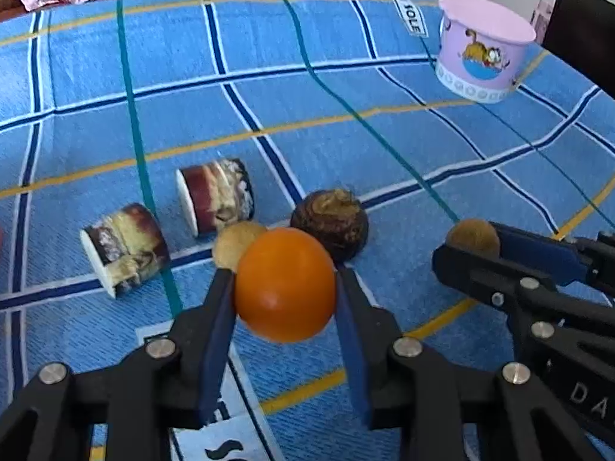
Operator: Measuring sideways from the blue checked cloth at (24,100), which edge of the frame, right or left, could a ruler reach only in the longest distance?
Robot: right
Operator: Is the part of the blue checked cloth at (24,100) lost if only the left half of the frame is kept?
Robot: no
